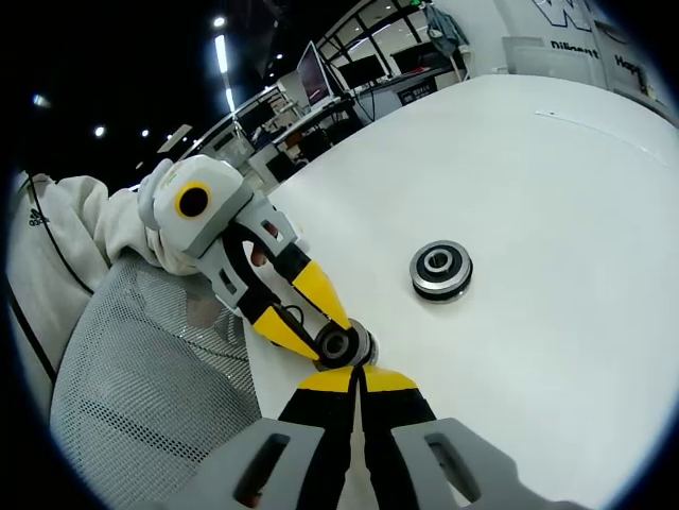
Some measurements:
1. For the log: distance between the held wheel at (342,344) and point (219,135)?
616.3 centimeters
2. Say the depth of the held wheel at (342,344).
13.4 centimeters
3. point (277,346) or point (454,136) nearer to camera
point (277,346)
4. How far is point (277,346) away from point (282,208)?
30.3 centimeters
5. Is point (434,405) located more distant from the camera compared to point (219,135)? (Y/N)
N
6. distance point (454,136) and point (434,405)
35.9 centimeters
